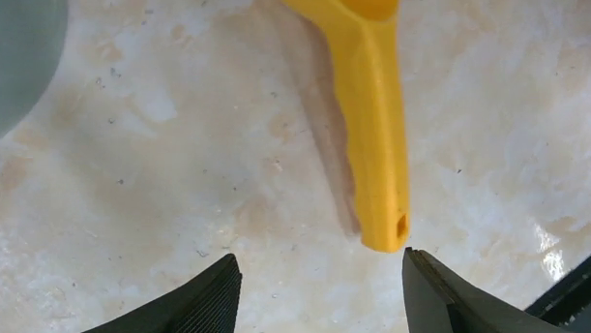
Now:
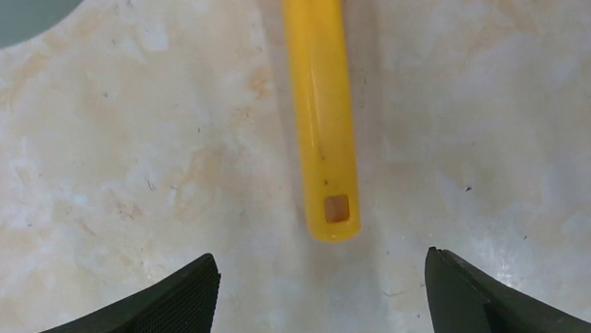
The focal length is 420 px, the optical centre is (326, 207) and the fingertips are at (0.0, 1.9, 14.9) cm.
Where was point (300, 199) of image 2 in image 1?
[349, 221]
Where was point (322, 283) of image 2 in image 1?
[366, 277]
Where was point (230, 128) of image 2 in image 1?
[265, 178]
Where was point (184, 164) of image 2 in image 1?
[229, 223]
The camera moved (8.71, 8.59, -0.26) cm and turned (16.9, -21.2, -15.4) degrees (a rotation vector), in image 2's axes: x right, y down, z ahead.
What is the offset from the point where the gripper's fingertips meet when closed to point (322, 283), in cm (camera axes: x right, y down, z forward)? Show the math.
Match in image 1: (366, 277)
Lens distortion: small
With the camera's turn undone = (366, 277) rotated by (-16.9, 21.2, 15.4) degrees = (505, 466)
Parallax in x = 505 - 322 = 183 px
Pixels from centre = 505 - 326 = 179 px
Depth = (focal length · move right - pixels from centre · move ahead) / parallax = (420 · 8.71 - 179 · (-0.26)) / 183 = (3658.2 - (-46.54)) / 183 = 3704.74 / 183 = 20.2 cm
Right of the camera = (x - centre x) · depth / focal length = (322 - 326) · 20.2 / 420 = -0.2 cm
Down from the camera = (y - centre y) · depth / focal length = (283 - 207) · 20.2 / 420 = 3.7 cm
Offset = (right, down, depth) - fingertips = (-0.2, 3.7, 20.2) - (0.0, 1.9, 14.9) = (-0.2, 1.8, 5.3) cm
Between the fingers? no
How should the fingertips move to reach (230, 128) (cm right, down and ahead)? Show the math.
Match in image 1: (265, 178)
Lens distortion: small
With the camera's turn undone = (265, 178) rotated by (-16.9, 21.2, 15.4) degrees = (415, 310)
Parallax in x = 415 - 230 = 185 px
Pixels from centre = 415 - 326 = 89 px
Depth = (focal length · move right - pixels from centre · move ahead) / parallax = (420 · 8.71 - 89 · (-0.26)) / 185 = (3658.2 - (-23.14)) / 185 = 3681.34 / 185 = 19.9 cm
Right of the camera = (x - centre x) · depth / focal length = (230 - 326) · 19.9 / 420 = -4.5 cm
Down from the camera = (y - centre y) · depth / focal length = (128 - 207) · 19.9 / 420 = -3.7 cm
Offset = (right, down, depth) - fingertips = (-4.5, -3.7, 19.9) - (0.0, 1.9, 14.9) = (-4.5, -5.6, 5.0) cm
Between the fingers? no
